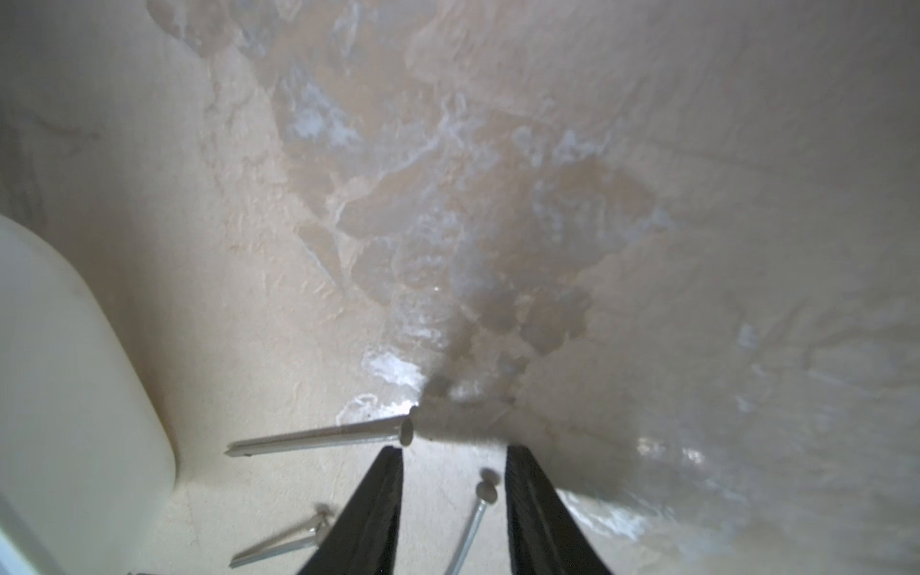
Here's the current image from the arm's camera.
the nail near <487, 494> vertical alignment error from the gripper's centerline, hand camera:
down by 1.4 cm
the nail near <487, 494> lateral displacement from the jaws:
right by 1.0 cm
